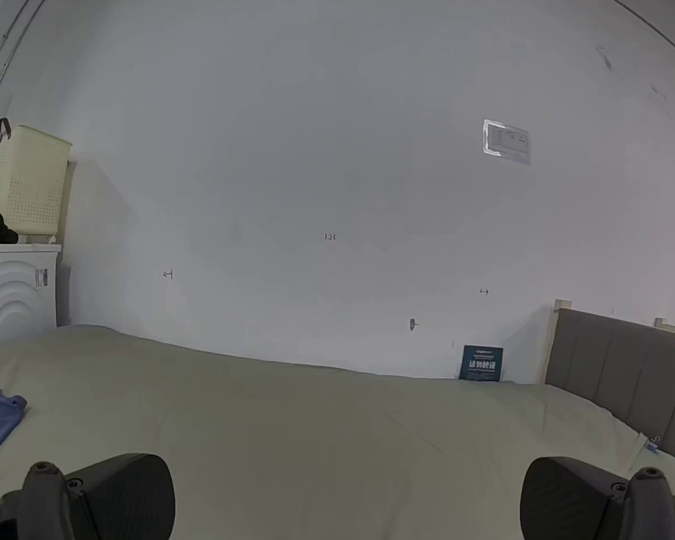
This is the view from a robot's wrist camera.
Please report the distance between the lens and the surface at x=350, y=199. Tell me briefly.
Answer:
From the viewpoint of this photo, the surface at x=350, y=199 is 1119mm away.
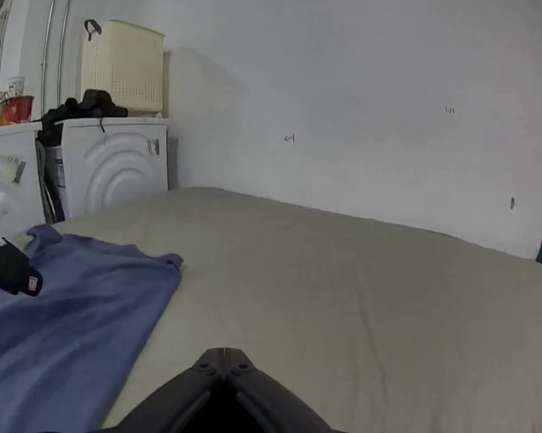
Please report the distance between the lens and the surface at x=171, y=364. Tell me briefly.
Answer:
From the viewpoint of this photo, the surface at x=171, y=364 is 227mm away.
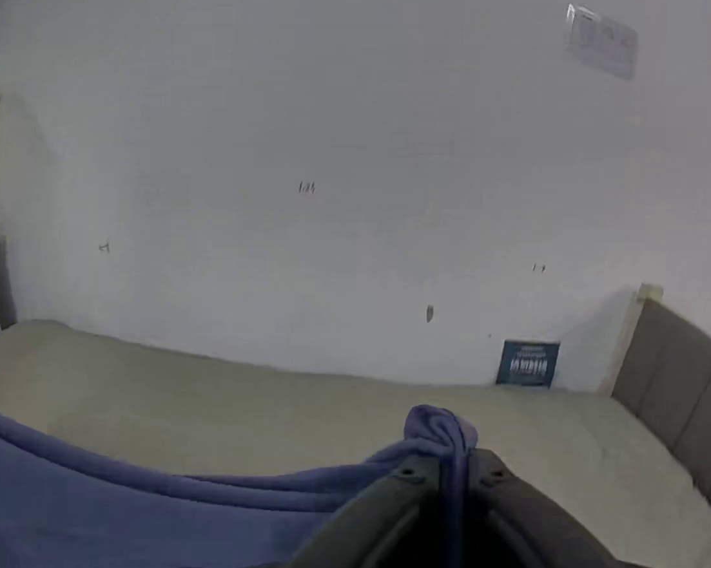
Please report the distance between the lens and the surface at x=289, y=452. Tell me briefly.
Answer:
From the viewpoint of this photo, the surface at x=289, y=452 is 676mm away.
